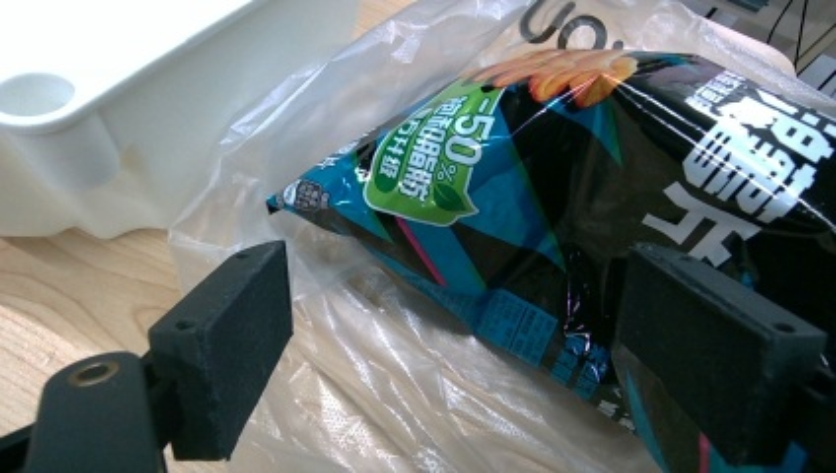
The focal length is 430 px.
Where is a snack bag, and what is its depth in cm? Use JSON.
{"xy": [578, 152], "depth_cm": 12.1}
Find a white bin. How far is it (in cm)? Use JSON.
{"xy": [131, 75], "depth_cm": 10.7}
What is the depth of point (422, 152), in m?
0.132
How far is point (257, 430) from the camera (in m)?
0.136
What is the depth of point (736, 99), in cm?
10.9
